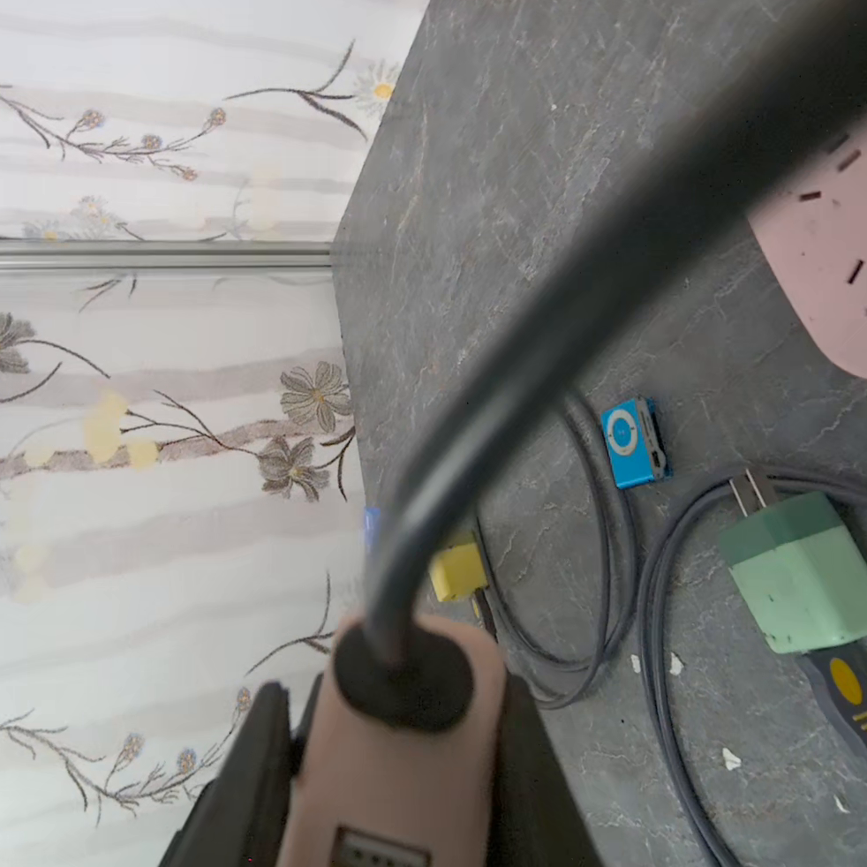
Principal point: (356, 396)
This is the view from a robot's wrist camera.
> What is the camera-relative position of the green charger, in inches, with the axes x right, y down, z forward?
5.8, 2.8, 7.9
